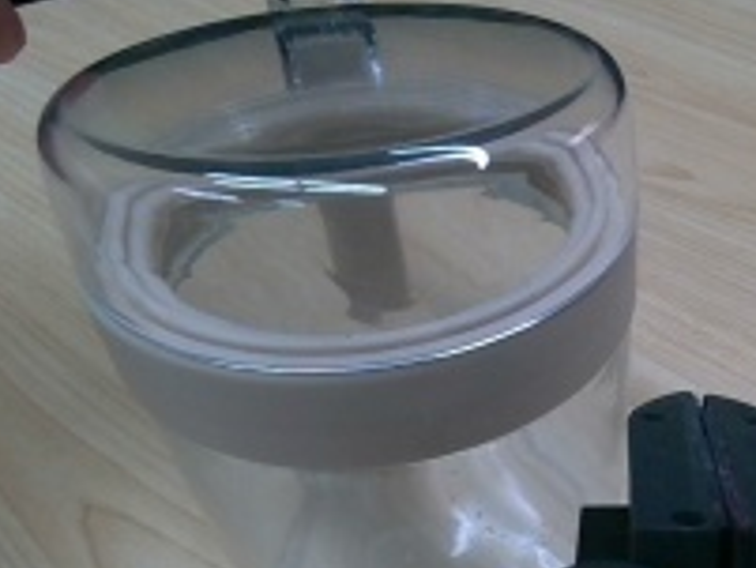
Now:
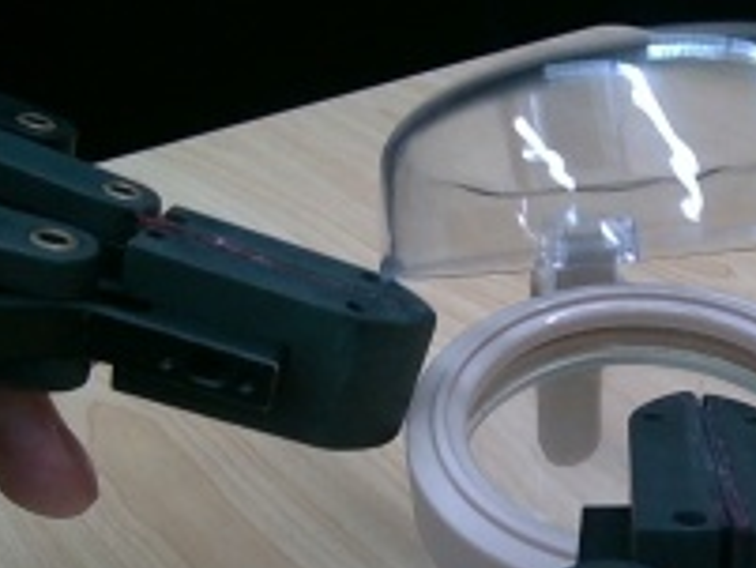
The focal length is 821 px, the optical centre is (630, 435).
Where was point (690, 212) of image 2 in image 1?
moved
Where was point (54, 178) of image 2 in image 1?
moved
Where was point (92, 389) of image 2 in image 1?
out of view
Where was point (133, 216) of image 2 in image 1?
moved
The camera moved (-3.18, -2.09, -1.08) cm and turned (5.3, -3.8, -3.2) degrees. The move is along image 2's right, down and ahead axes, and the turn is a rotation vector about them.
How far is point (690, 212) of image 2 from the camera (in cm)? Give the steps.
Same point in image 1: it moved, so can't triangulate
Depth ≈ 8.3 cm
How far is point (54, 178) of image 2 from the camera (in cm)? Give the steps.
Same point in image 1: it moved, so can't triangulate
Depth ≈ 10.6 cm
